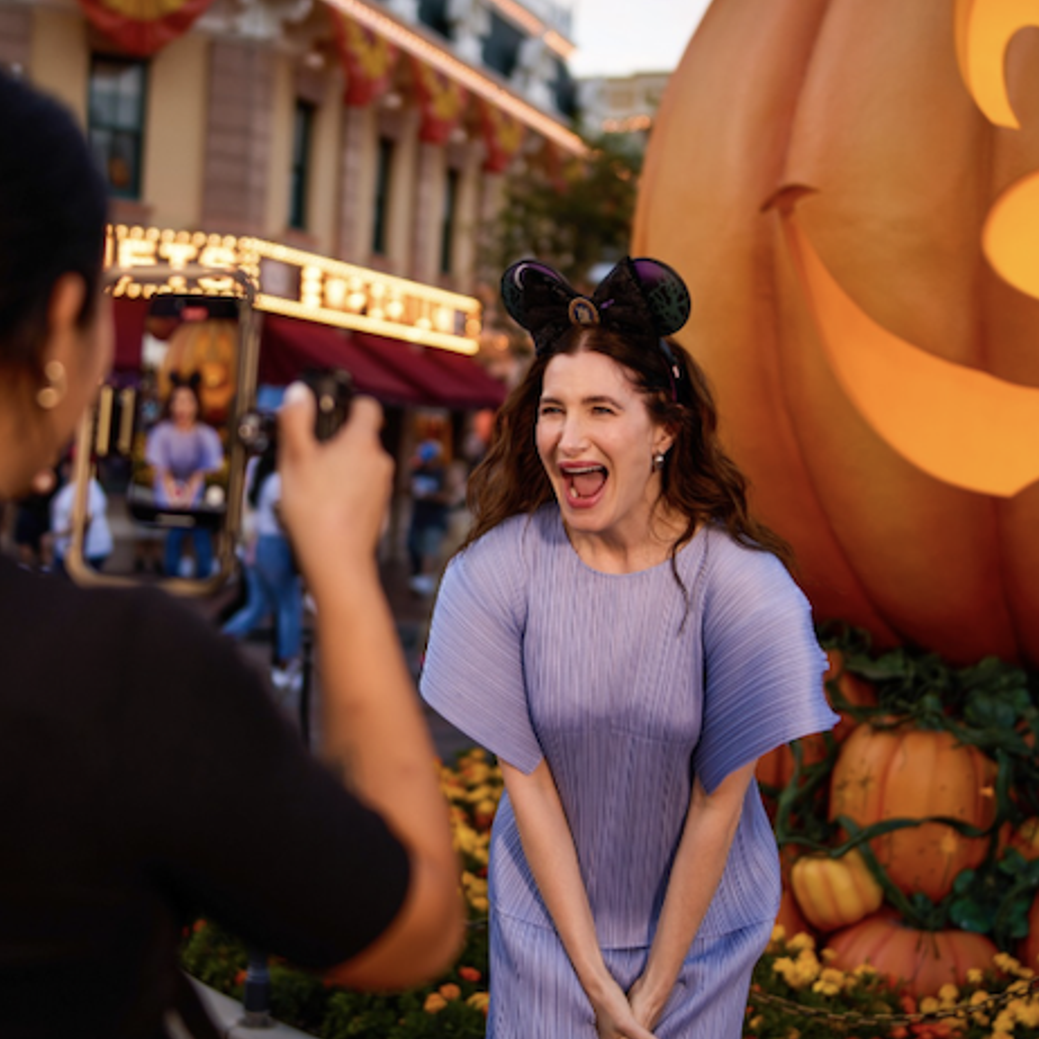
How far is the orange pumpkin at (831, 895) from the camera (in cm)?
386.1
